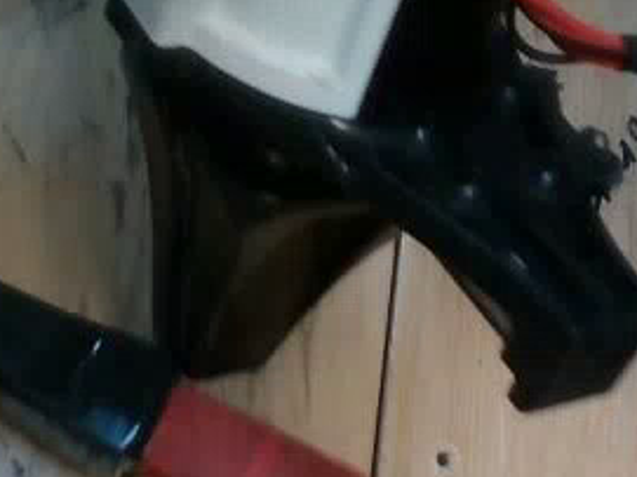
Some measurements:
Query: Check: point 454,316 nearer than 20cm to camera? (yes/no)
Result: no
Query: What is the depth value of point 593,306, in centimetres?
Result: The camera is 21.3cm from point 593,306.
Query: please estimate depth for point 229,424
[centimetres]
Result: 30.2cm.
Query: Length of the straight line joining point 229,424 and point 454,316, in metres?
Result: Roughly 0.076m in a straight line.
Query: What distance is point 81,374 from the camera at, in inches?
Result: The depth is 11.6in.
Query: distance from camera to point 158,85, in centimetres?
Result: 24.1cm.
